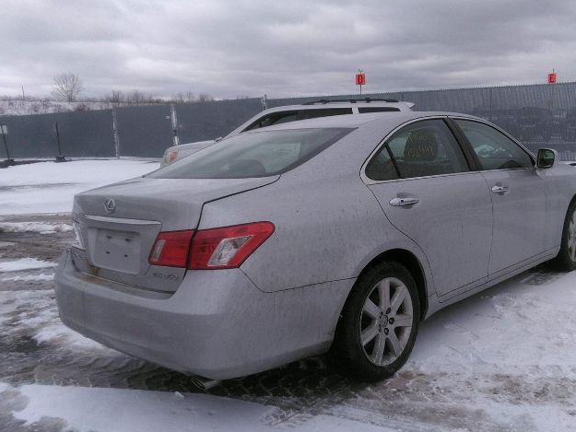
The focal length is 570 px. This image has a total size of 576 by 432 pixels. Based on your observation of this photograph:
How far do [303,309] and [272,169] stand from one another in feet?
2.66

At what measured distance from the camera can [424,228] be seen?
336 cm

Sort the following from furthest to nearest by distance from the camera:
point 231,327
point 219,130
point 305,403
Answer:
point 219,130 > point 305,403 > point 231,327

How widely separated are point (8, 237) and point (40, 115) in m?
23.7

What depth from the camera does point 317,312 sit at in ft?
9.16

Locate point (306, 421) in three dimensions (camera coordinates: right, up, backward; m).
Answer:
(0.09, -1.04, -2.81)

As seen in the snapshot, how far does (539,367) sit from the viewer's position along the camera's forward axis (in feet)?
10.6

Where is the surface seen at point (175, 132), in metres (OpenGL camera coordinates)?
(-4.46, 3.33, -22.99)

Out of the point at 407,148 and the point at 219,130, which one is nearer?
the point at 407,148

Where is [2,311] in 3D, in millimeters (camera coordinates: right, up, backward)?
(-2330, -787, -4751)

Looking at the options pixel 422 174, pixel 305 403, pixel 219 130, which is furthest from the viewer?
pixel 219 130

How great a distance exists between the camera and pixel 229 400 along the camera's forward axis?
3.10 meters

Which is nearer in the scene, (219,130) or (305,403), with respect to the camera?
(305,403)

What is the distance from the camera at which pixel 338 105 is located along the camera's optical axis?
751cm

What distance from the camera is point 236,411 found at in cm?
297

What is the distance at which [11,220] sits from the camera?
384 inches

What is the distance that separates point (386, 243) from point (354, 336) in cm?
54

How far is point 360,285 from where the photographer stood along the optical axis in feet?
9.79

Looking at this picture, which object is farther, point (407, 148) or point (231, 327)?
point (407, 148)

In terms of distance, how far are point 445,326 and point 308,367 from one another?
114 cm

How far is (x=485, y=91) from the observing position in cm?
1852

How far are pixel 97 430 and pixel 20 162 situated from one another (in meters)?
29.5

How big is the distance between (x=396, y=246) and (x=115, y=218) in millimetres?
1508
